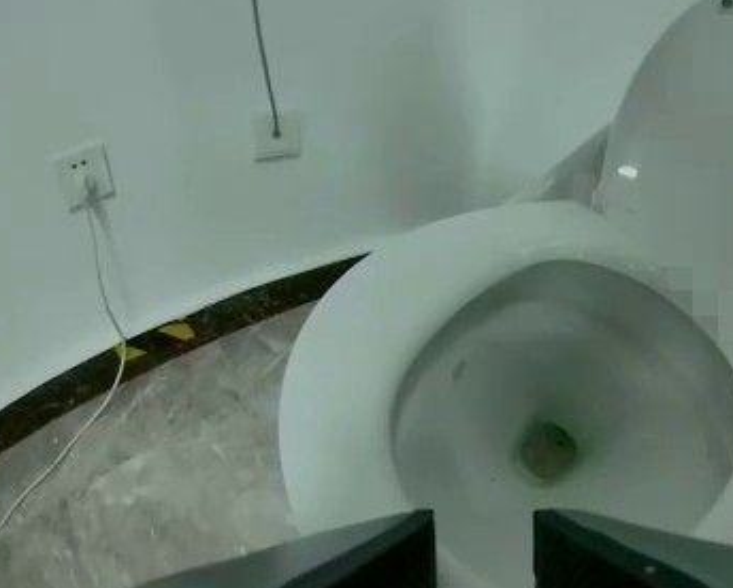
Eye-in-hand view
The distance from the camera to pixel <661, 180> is 10 in.
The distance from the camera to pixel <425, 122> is 31 in.
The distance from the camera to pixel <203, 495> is 21 in.
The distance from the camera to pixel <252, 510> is 20 in.
